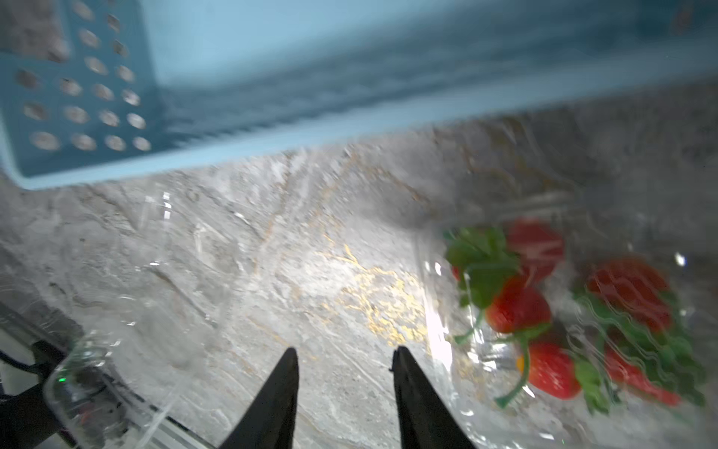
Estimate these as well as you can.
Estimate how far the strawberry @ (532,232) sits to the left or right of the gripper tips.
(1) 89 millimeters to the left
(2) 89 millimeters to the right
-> 2
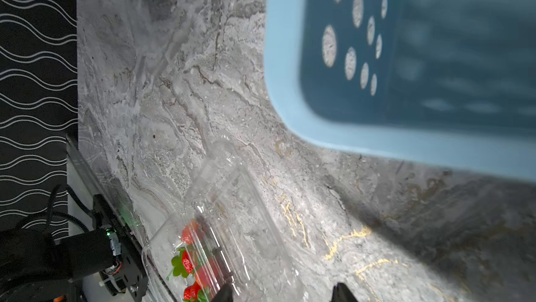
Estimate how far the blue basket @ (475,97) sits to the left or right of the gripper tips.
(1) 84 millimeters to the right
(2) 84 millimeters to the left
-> 1
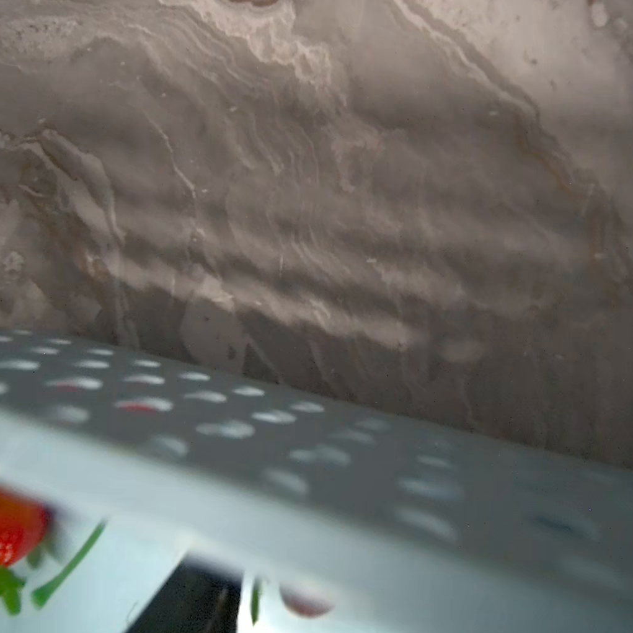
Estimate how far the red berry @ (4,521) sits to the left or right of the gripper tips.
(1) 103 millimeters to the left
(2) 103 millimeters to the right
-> 1
